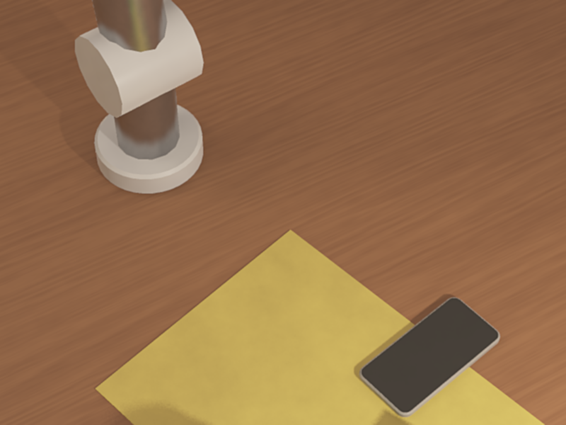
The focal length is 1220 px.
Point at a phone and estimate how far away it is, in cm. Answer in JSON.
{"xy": [429, 356], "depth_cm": 136.9}
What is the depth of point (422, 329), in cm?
139.1
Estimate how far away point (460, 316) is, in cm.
140.3
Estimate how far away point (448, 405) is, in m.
1.339
